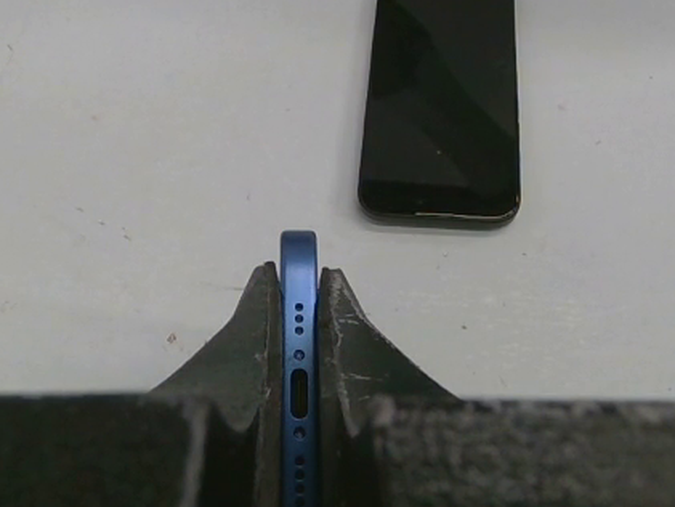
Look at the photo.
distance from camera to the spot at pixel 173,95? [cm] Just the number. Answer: 32.6
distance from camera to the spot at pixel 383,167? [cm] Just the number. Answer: 28.7
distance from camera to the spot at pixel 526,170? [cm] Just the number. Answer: 28.7
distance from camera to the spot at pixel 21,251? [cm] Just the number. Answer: 30.1
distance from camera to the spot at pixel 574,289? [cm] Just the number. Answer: 26.4
